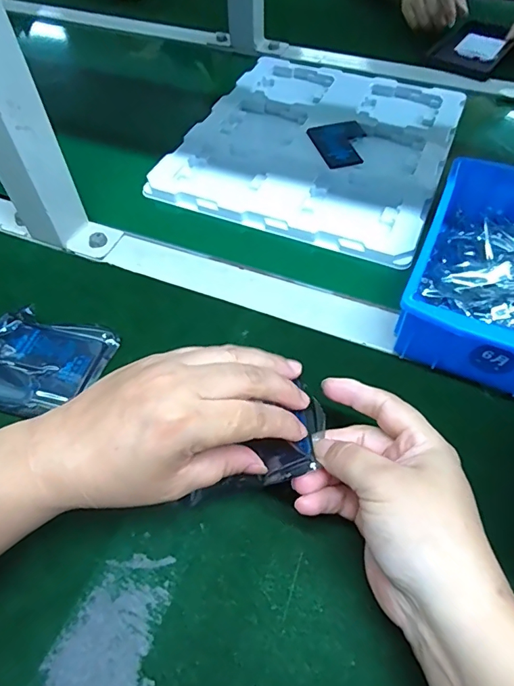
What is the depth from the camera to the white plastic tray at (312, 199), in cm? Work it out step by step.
Edge pixels: (148, 173), (416, 248)
True size across the line of sight ≈ 31.6 cm
Size in the image = √((416 - 148)² + (248 - 173)²) = 278 px
Focal length ≈ 450 px
Depth = focal length × true size / size in the image = 450 × 31.6 / 278 = 51.2 cm
